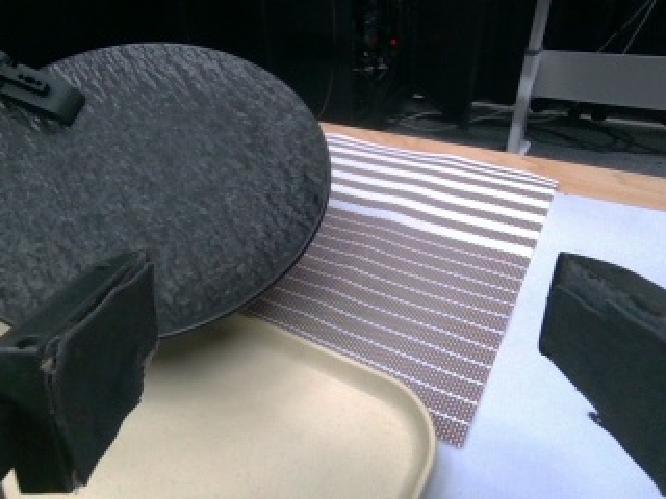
Question: Determine whether the plate near (134, 177) is located at a distance greater than 15 centimeters from the camera.
Answer: yep

Question: Estimate the camera's range to the spot at (521, 40). Use a full sentence.
Answer: In this image, the depth of the spot at (521, 40) is roughly 173.3 centimeters.

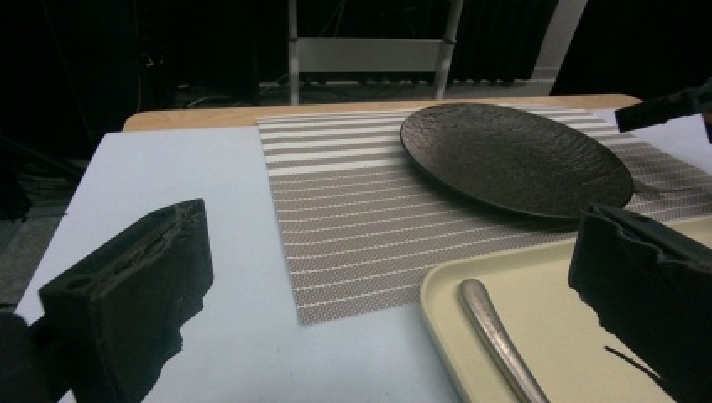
Question: Determine whether the spot at (422, 202) is located at a distance greater than 20 centimeters from the camera.
Answer: yep

Question: Estimate the camera's range to the tray near (454, 284). Use a full sentence.
Answer: In this image, the depth of the tray near (454, 284) is roughly 22.6 centimeters.

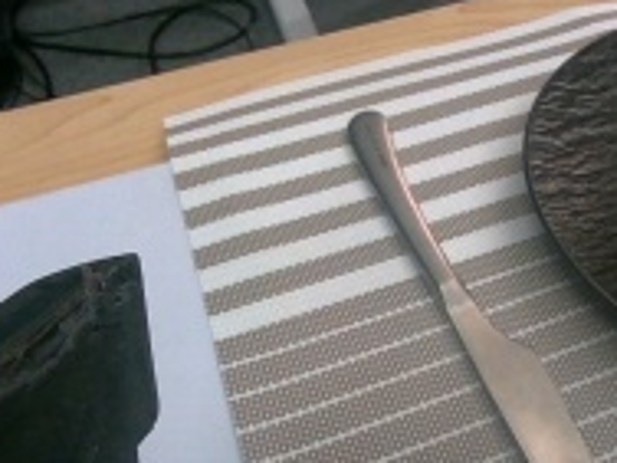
Question: Determine whether the knife near (513, 392) is located at a distance greater than 13 centimeters from the camera.
Answer: yep

Question: Estimate the camera's range to the spot at (562, 435). Use a full sentence.
Answer: In this image, the depth of the spot at (562, 435) is roughly 20.7 centimeters.

